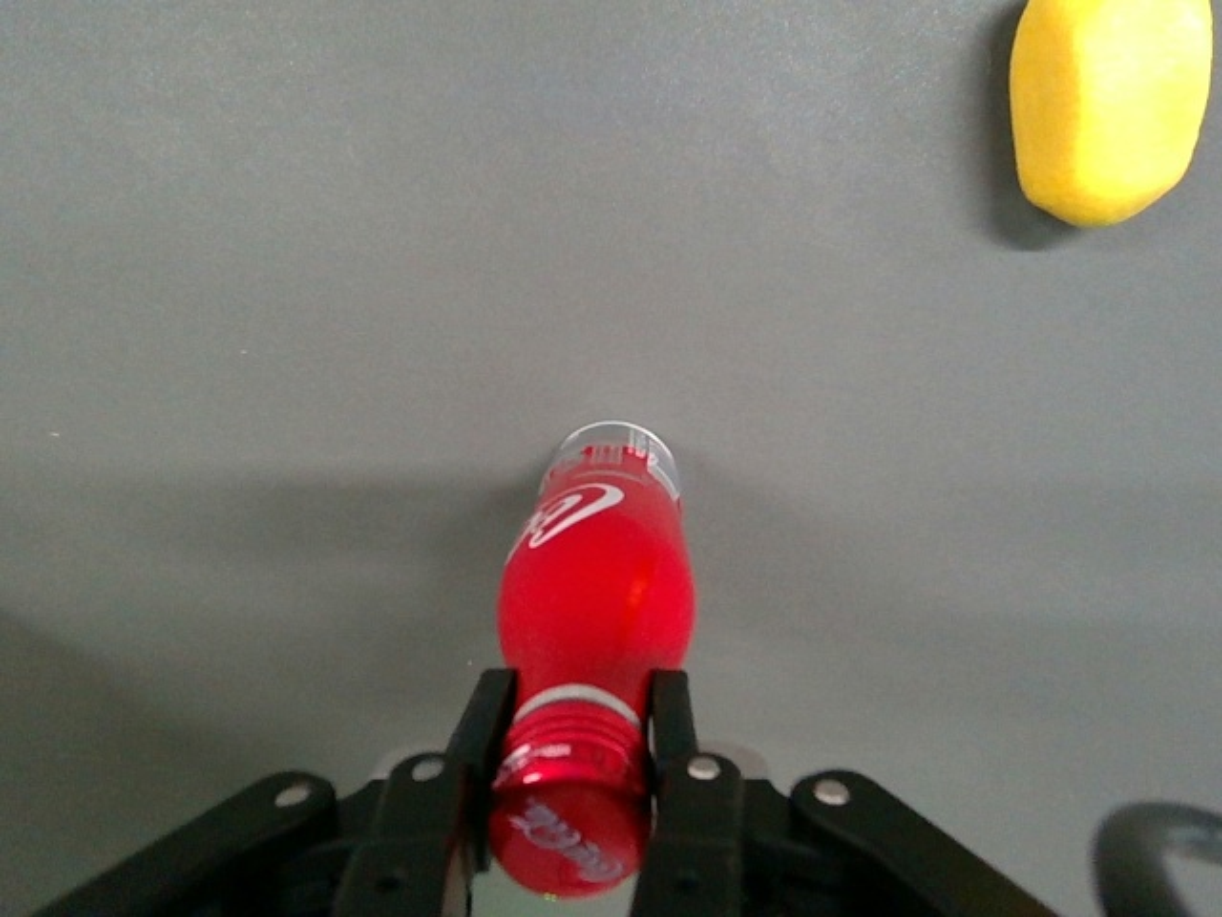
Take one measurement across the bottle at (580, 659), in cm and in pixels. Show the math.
Actual size ≈ 3.8 cm
Edges: (505, 657), (683, 662)
Apparent size = sqrt((683 - 505)^2 + (662 - 657)^2) = 178 px
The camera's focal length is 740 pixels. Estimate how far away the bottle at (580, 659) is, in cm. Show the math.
Distance = focal length * actual size / apparent size = 740 * 3.8 / 178 = 15.8 cm
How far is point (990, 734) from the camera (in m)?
0.327
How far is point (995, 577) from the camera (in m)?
0.308
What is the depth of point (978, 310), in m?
0.279
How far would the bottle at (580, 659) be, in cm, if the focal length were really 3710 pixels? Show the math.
Distance = focal length * actual size / apparent size = 3710 * 3.8 / 178 = 79.2 cm
